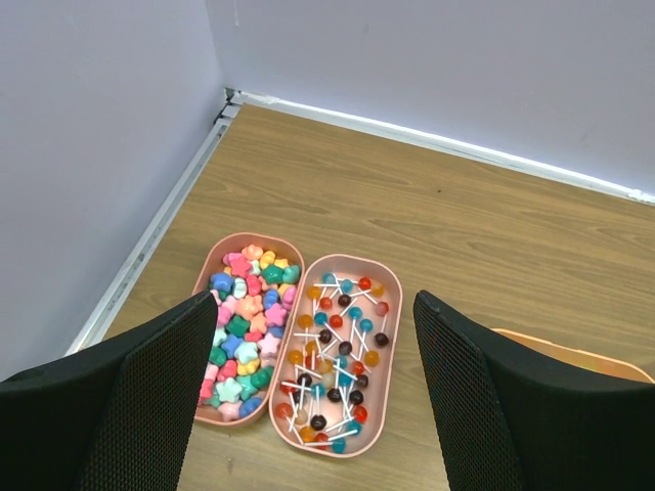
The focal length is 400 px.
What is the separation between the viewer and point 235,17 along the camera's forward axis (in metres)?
0.53

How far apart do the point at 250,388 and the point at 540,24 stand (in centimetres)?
48.0

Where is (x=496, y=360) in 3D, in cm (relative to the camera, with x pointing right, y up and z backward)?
(3.4, -2.3, -8.2)

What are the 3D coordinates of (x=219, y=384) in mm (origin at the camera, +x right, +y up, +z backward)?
(-102, -124, -368)

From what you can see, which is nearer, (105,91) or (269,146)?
(105,91)

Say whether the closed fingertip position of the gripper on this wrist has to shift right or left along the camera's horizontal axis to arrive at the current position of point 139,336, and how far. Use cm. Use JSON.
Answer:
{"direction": "left", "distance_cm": 4.1}

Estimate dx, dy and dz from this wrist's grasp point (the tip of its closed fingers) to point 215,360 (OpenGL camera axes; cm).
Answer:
(-10.3, -8.6, -23.2)

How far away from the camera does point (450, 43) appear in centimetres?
47.0

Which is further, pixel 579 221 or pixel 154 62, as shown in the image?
pixel 579 221

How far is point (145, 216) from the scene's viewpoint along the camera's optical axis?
1.695 ft

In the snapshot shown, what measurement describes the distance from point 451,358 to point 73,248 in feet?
1.40

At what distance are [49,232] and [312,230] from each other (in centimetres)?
27.0

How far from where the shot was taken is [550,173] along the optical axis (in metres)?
0.56

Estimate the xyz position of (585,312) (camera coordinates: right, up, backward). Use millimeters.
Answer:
(291, -71, -451)

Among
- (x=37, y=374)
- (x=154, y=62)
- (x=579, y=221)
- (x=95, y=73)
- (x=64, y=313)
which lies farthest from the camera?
(x=579, y=221)

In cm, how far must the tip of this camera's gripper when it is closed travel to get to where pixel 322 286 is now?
28.9

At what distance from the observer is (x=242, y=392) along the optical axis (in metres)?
0.37

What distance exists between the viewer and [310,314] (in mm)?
425

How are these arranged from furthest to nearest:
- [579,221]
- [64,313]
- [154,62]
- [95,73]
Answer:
[579,221] → [154,62] → [64,313] → [95,73]

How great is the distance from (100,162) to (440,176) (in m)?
0.41

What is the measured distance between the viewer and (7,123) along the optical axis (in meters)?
0.31

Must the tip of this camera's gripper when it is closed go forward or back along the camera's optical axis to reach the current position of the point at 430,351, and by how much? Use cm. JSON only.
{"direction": "back", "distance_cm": 2.1}

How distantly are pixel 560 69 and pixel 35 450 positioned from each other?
0.56 meters

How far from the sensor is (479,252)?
0.48 m

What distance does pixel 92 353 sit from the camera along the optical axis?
0.09 m

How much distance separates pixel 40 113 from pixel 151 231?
0.19 meters
